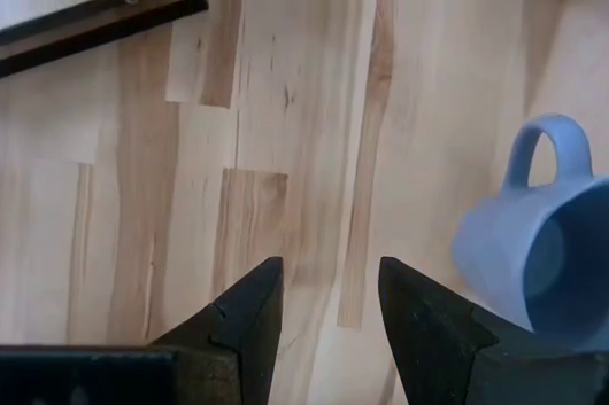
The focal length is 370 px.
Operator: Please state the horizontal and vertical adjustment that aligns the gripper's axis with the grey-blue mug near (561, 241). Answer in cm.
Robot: right by 15.3, down by 4.3
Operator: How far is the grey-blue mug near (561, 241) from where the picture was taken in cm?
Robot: 23.3
